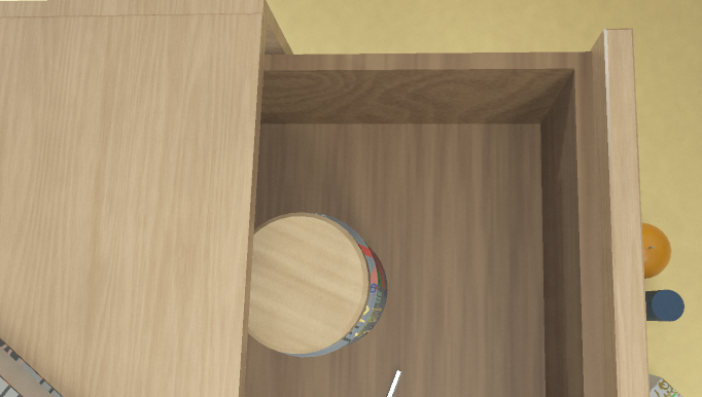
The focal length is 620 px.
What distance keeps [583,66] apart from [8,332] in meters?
0.270

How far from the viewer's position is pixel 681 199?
69.0 cm

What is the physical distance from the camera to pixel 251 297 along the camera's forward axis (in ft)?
0.861

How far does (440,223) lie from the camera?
35.6 centimetres

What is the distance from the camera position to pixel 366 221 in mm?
361

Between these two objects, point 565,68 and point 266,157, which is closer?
point 565,68

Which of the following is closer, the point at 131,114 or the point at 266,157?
the point at 131,114

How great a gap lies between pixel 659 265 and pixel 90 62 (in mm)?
580

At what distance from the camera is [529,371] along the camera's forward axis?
1.099ft

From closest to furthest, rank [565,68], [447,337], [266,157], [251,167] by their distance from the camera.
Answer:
[251,167], [565,68], [447,337], [266,157]

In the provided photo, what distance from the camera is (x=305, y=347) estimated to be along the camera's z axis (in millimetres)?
256

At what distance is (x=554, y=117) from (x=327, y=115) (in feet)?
0.414

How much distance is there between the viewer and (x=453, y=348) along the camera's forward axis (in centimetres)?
34.2

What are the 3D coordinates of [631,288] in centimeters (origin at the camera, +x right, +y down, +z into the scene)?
(11.0, 3.5, 23.7)

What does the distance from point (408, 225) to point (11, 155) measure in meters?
0.202

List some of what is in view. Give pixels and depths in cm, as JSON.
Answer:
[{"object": "cylinder", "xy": [663, 305], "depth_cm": 61.1}, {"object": "jar", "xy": [313, 285], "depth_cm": 26.0}]

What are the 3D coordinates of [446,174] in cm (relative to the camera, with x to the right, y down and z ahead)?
(5.6, -1.4, 36.0)

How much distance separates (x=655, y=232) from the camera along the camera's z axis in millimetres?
637
